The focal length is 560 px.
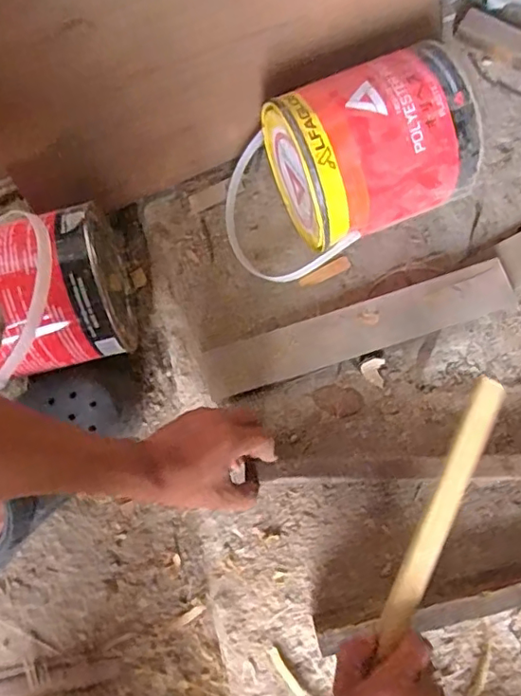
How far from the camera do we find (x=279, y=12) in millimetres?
541

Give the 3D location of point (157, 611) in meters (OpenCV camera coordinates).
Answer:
(-0.104, 0.266, 0.563)

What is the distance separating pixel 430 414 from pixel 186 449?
0.260 meters

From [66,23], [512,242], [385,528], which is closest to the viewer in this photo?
[66,23]

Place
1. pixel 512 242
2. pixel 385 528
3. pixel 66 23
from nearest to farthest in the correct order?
1. pixel 66 23
2. pixel 385 528
3. pixel 512 242

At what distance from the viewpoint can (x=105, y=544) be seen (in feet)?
1.911

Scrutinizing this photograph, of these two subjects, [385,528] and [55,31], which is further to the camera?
[385,528]

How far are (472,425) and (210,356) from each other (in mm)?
264

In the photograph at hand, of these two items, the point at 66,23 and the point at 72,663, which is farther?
the point at 72,663

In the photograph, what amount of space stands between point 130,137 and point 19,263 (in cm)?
17.5

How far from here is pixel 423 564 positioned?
0.446 metres

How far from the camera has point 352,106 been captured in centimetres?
48.0

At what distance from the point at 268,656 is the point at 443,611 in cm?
16.9

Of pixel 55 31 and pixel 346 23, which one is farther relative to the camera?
pixel 346 23

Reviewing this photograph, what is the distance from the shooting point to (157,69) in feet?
1.766

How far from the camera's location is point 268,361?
1.886 feet

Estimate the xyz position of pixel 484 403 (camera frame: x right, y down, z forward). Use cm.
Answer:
(18.4, 4.6, 45.8)

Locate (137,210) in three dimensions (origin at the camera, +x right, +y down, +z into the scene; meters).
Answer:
(-0.136, -0.152, 0.617)

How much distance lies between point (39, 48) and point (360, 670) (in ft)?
1.916

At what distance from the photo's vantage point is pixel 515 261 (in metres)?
0.603

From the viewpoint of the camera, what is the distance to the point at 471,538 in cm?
54.3

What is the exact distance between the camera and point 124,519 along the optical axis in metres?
0.587

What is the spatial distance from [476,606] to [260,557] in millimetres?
200
